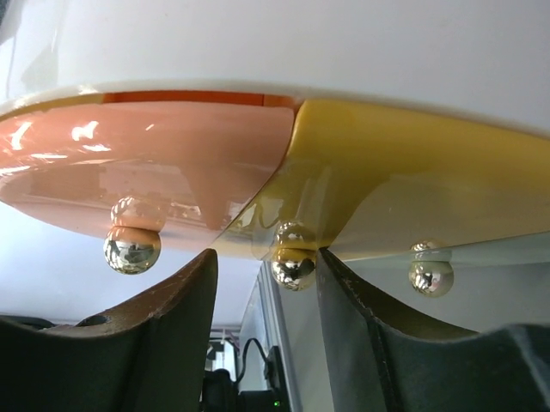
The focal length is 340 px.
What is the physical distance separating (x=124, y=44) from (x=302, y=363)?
0.502 metres

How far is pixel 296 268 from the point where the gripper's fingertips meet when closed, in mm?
15

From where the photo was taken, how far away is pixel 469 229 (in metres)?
0.096

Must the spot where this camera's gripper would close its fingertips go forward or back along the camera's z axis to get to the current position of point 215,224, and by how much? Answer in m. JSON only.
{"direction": "back", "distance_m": 0.036}

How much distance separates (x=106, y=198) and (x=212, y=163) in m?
0.048

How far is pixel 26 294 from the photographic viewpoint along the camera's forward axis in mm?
724

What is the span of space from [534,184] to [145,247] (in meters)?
0.129

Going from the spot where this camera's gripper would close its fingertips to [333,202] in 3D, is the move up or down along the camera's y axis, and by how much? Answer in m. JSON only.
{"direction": "up", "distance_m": 0.022}

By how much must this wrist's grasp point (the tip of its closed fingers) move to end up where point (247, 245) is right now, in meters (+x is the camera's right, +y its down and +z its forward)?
(-0.008, -0.004, 0.001)

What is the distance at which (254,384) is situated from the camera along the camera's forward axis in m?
0.679

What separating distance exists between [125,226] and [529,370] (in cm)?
13.3

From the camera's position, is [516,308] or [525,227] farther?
[516,308]

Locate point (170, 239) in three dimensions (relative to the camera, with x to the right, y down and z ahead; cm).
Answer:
(-4.7, 1.4, 15.3)

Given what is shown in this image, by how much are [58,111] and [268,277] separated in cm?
67.0

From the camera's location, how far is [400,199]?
7.7 cm

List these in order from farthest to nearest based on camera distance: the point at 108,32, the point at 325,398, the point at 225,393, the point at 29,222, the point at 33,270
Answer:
the point at 33,270, the point at 29,222, the point at 225,393, the point at 325,398, the point at 108,32

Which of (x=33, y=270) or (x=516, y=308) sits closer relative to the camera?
(x=516, y=308)

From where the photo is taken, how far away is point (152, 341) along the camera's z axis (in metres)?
0.065

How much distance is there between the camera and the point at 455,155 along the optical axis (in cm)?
5.7

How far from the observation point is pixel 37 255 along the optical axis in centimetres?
66.5

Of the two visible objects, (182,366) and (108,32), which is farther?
(182,366)

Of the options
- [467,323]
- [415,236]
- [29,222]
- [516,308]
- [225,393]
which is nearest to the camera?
[415,236]

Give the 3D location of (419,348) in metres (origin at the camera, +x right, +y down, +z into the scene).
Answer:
(0.020, 0.020, 0.047)

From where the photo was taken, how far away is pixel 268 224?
0.357 ft

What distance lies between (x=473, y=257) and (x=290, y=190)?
0.115 m

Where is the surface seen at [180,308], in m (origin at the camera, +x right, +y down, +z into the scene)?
(-0.024, 0.026, 0.086)

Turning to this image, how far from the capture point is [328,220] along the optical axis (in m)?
0.100
